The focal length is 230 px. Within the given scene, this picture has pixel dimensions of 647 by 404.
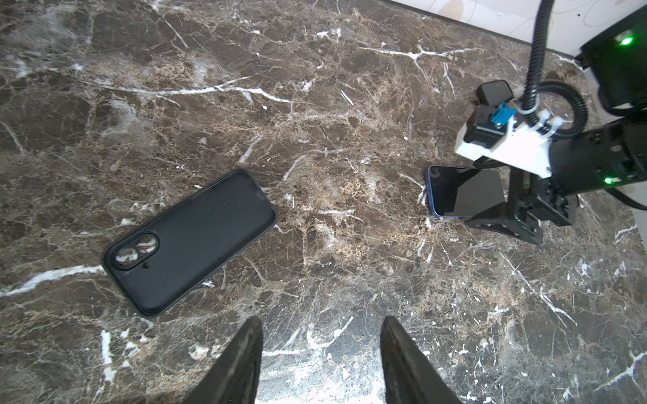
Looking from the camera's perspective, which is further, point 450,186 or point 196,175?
point 450,186

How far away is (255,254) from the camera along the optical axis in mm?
246

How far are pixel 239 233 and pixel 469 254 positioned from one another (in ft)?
1.04

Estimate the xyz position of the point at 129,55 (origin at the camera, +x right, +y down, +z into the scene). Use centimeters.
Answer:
(-21.2, -15.2, 25.1)

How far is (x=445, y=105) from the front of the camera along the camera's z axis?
1.248 ft

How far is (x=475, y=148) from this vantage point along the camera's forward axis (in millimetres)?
249

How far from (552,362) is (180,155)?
0.56 m

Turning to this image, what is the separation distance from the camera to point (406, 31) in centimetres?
39.1

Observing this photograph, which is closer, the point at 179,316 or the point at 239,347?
the point at 239,347

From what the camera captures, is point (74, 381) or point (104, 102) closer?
point (74, 381)

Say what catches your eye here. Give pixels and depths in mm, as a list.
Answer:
- phone case [189, 241]: 229 mm

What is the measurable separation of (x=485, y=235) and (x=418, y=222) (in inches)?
4.72

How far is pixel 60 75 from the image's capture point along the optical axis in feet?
0.75

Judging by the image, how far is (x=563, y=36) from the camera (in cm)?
52.8

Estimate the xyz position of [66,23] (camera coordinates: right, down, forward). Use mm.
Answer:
(-269, -178, 240)

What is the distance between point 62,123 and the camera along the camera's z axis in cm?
22.0

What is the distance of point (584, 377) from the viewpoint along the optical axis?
13.41 inches
